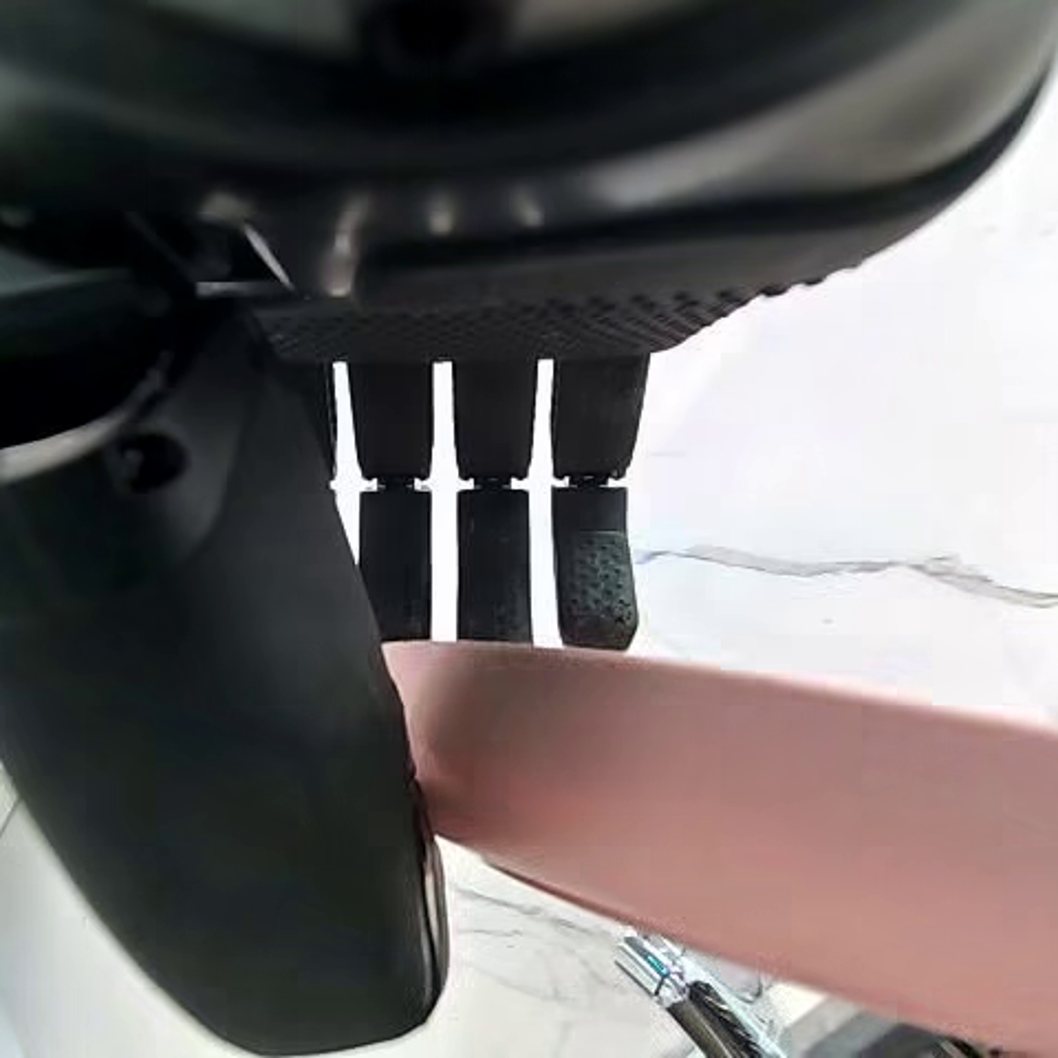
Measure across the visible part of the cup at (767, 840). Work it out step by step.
True span ≈ 2.8 cm
Opposite edges: (744, 964), (797, 685)
Span in the image = √((797 − 744)² + (964 − 685)²) = 284 px
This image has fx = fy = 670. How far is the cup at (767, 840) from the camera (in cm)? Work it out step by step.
Depth = focal length × true span / span in the image = 670 × 2.8 / 284 = 6.6 cm
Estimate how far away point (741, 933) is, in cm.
6.6
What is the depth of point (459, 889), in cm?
62.4
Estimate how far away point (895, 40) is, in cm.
4.3
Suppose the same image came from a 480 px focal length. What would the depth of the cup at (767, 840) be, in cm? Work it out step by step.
Depth = focal length × true span / span in the image = 480 × 2.8 / 284 = 4.7 cm
